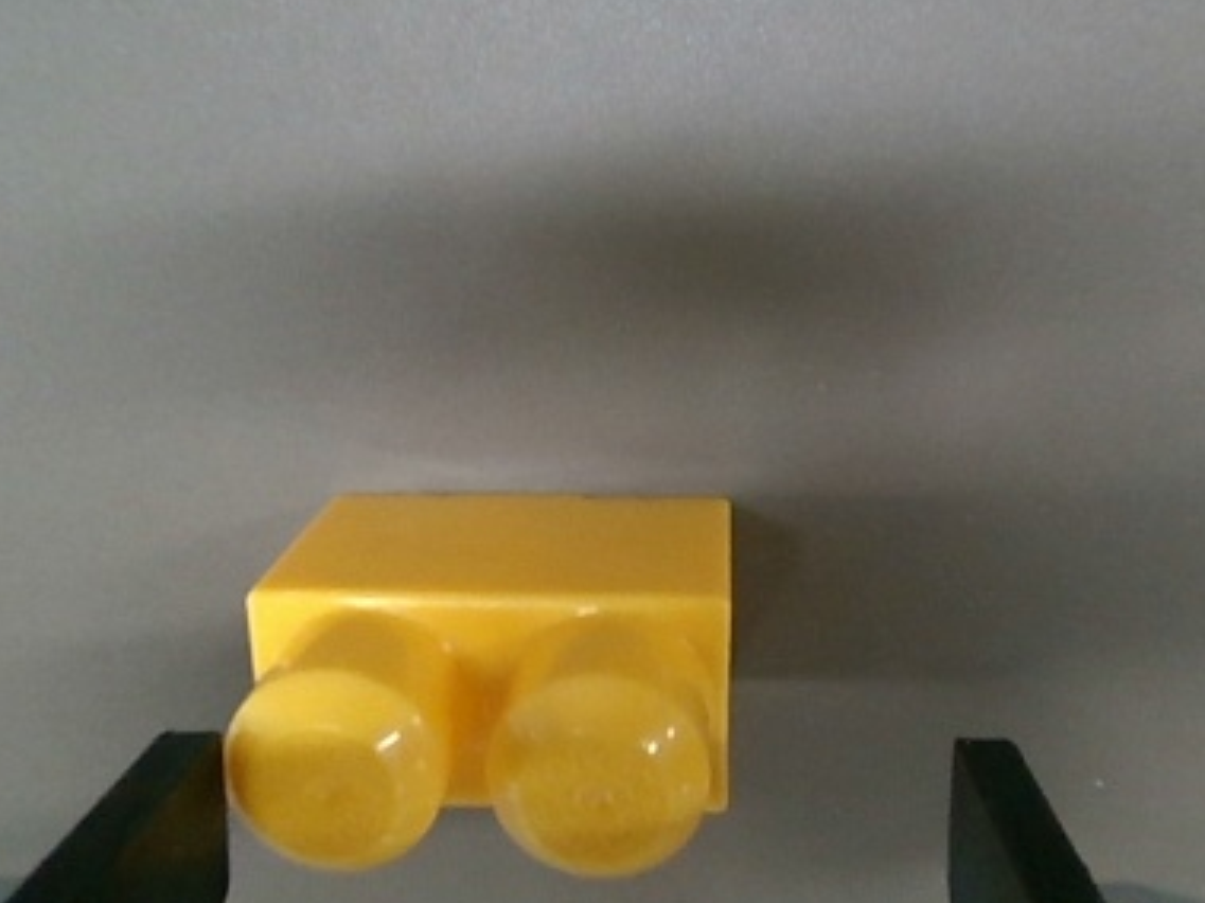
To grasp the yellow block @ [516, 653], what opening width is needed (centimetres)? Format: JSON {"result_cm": 5.7}
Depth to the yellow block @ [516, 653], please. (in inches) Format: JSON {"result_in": 6.2}
